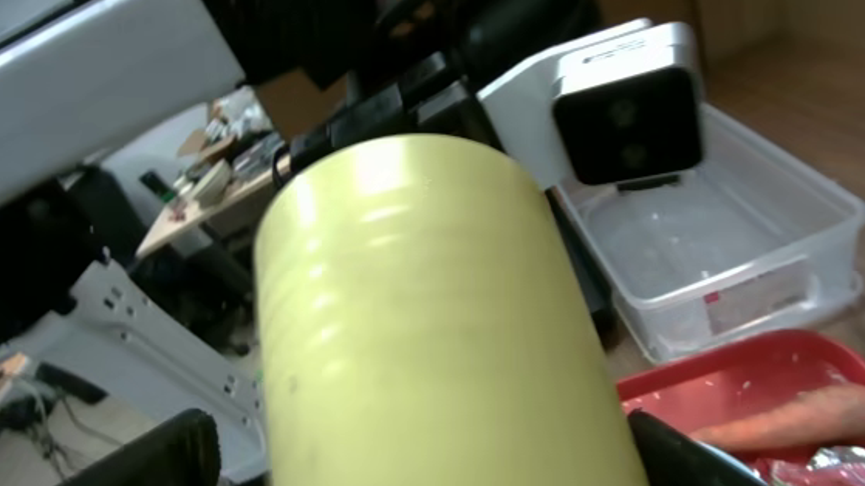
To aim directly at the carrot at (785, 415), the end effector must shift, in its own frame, down.
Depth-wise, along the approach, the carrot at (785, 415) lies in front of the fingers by 21 cm.
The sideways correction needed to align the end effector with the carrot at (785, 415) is 27 cm to the right.
